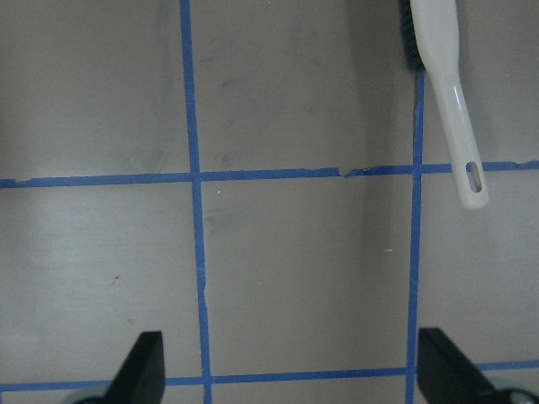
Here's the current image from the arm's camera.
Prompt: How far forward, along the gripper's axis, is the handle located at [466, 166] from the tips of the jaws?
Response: 8.7 inches

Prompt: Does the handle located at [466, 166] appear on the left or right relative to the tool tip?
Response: Right

